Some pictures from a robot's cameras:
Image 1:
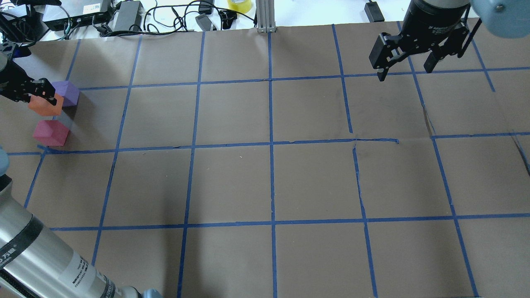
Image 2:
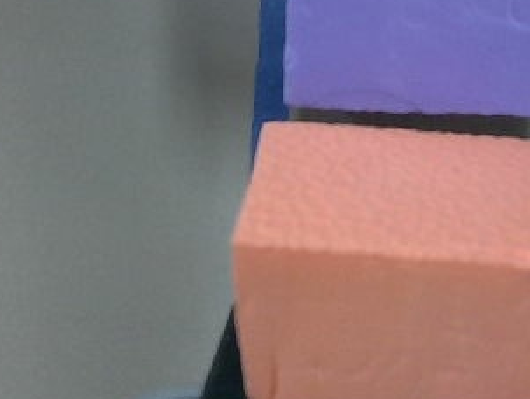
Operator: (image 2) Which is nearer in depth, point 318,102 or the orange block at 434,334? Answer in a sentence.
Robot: It's the orange block at 434,334.
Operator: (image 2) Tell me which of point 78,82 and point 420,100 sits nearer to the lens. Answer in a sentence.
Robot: Pretty sure it's point 420,100.
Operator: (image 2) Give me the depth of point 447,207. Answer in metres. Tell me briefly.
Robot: Approximately 0.126 metres.
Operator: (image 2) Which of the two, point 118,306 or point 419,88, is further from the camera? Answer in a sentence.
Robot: Point 118,306 is the more distant one.
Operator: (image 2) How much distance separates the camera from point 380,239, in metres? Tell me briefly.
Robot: 0.117 metres from the camera.
